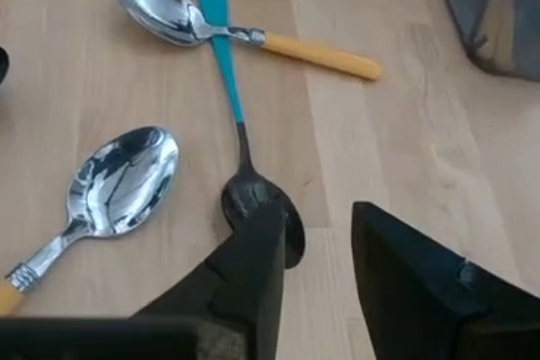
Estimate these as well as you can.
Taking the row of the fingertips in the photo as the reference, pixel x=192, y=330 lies below it.
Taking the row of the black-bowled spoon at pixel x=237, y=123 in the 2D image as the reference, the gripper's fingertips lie below it.
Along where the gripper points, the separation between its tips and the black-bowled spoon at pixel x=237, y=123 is 7 inches.
